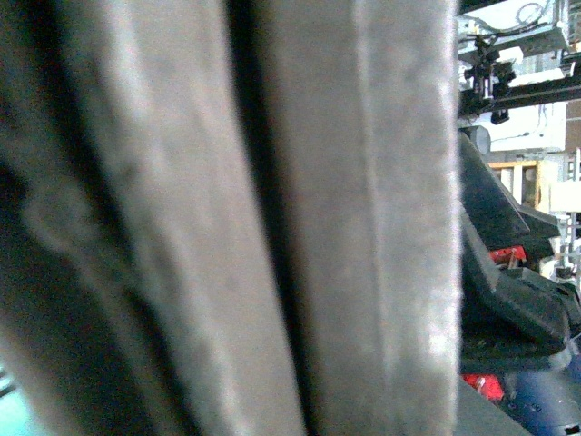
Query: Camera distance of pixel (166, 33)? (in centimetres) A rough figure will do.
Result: 4 cm
